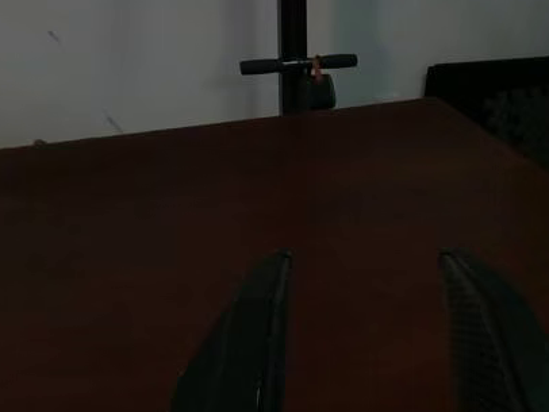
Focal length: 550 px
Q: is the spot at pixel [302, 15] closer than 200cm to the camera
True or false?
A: True
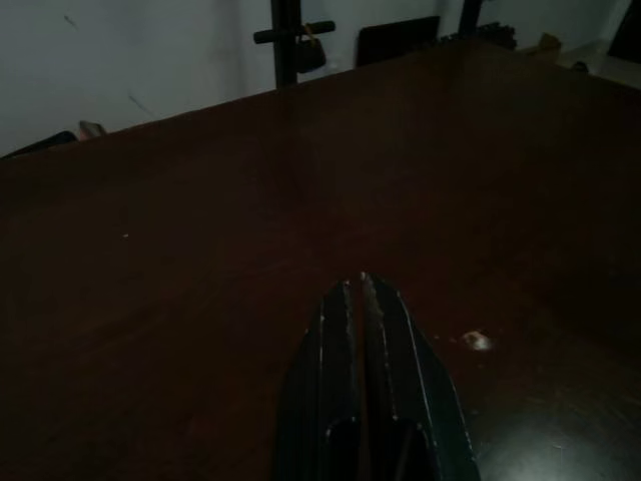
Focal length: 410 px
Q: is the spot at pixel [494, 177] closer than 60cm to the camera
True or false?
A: True
